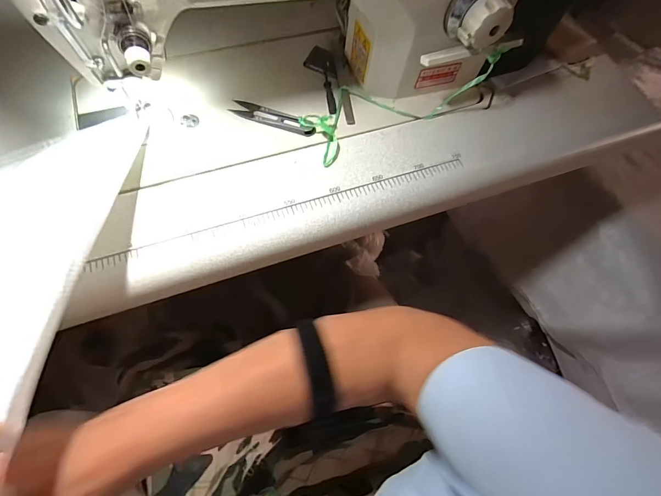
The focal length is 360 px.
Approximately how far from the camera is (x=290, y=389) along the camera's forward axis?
0.752 feet

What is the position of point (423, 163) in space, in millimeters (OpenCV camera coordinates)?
(102, -93, 391)

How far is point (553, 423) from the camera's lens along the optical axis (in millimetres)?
173

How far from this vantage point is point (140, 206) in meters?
0.35

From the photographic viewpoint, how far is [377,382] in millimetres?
237

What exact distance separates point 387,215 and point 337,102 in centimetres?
14.9

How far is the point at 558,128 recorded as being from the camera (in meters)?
0.42

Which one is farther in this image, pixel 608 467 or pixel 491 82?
pixel 491 82

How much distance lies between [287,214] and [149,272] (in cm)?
13.8

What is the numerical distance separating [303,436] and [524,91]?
469 millimetres

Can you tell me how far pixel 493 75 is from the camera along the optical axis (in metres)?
0.44

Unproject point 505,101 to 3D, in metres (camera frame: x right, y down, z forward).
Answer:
(0.214, -0.178, 0.433)

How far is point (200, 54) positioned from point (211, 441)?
1.390ft

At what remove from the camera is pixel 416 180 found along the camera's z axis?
38.4 cm

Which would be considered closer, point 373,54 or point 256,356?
point 256,356

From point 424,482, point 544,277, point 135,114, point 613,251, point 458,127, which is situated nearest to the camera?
point 424,482

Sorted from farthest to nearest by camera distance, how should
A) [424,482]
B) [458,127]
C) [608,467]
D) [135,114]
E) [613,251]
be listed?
[613,251] > [458,127] > [135,114] > [424,482] > [608,467]

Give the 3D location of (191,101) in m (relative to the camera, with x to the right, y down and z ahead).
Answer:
(-0.157, -0.166, 0.403)

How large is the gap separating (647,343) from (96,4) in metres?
0.73

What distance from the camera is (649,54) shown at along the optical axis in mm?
739

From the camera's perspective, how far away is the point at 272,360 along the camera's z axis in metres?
0.24

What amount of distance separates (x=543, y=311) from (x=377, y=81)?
18.39 inches

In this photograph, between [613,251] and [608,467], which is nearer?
[608,467]
